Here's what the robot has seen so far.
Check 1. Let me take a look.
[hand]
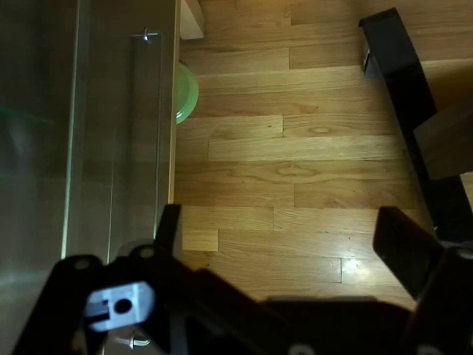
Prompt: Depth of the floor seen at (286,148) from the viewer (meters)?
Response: 0.973m

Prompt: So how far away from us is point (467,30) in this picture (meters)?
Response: 0.941m

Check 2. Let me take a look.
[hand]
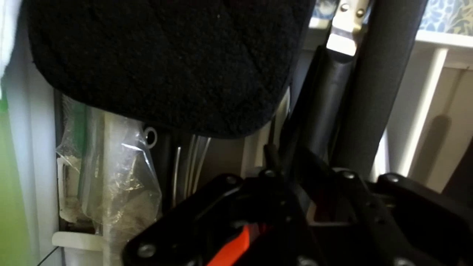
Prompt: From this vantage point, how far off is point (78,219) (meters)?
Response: 0.252m

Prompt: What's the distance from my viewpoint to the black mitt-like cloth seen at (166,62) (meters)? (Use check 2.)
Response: 0.150m

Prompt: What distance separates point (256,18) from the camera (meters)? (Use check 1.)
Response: 1.016m

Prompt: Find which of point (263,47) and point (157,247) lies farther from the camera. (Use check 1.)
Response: point (263,47)

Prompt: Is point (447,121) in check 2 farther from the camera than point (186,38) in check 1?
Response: no

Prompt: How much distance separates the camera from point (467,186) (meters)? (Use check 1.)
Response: 0.914m

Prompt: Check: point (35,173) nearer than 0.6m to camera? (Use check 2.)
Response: yes

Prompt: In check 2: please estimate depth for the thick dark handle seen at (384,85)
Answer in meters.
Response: 0.166m

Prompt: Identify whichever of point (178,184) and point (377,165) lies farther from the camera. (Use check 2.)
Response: point (178,184)

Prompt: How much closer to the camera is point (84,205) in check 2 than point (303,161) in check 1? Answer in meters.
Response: 0.745m

